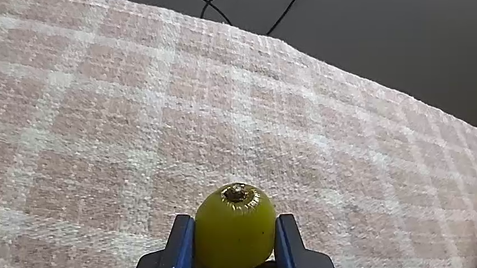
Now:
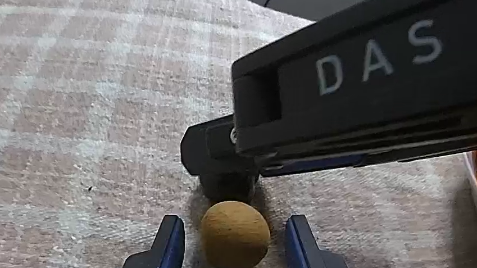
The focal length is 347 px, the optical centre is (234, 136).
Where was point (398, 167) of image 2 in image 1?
[430, 252]
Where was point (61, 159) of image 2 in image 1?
[93, 260]
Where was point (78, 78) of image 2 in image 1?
[104, 140]
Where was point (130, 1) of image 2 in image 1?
[159, 30]
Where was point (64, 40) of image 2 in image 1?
[80, 78]
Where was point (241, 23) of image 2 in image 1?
[281, 74]
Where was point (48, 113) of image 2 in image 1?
[69, 190]
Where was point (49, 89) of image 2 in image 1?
[68, 152]
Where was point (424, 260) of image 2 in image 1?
out of view
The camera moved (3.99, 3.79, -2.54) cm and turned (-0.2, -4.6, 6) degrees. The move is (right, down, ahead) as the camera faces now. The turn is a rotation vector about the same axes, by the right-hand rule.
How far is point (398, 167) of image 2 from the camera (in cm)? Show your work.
Match in image 1: (430, 252)
Lens distortion: too large to triangulate
Depth by eye: about 19.1 cm
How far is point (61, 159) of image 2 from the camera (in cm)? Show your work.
Match in image 1: (93, 260)
Lens distortion: too large to triangulate
Depth by eye: about 13.8 cm
